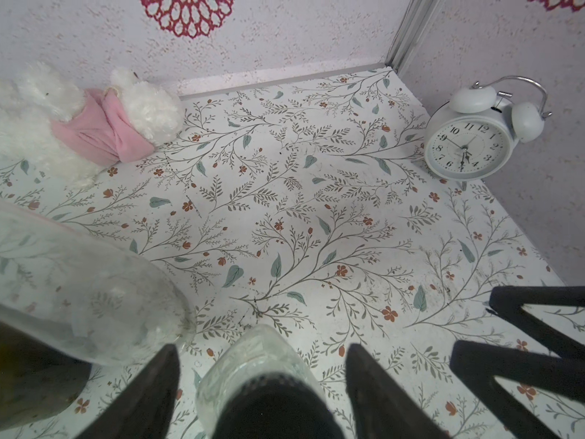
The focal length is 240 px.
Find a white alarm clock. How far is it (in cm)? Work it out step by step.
Location: (475, 128)
Edge pixels: (456, 92), (510, 156)
Apparent span = sqrt((510 - 456)**2 + (156 - 92)**2) = 84 px
Real span ~ 11.1 cm
Depth = focal length * real span / apparent span = 240 * 11.1 / 84 = 31.7 cm
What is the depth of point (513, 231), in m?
0.38
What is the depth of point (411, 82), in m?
0.57
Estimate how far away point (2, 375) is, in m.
0.17
